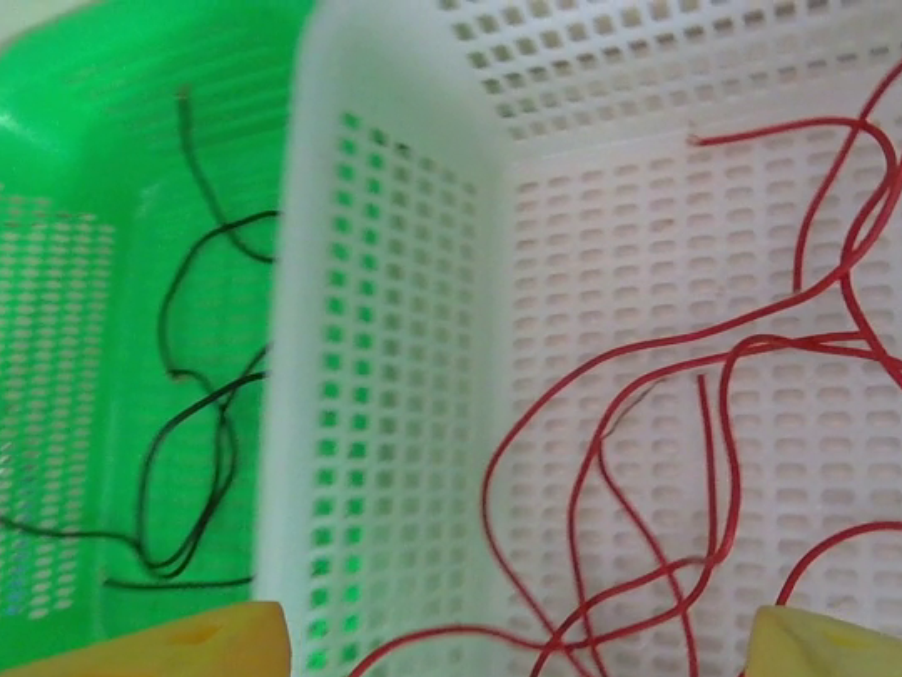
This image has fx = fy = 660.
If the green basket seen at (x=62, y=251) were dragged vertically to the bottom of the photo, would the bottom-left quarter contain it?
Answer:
Yes.
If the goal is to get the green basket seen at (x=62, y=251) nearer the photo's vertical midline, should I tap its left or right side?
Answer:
Left.
